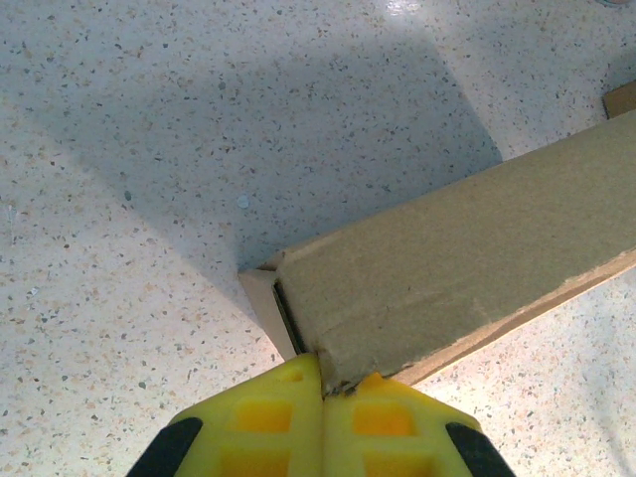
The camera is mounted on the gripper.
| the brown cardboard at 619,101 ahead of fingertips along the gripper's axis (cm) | 24.6 |
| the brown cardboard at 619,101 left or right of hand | right |
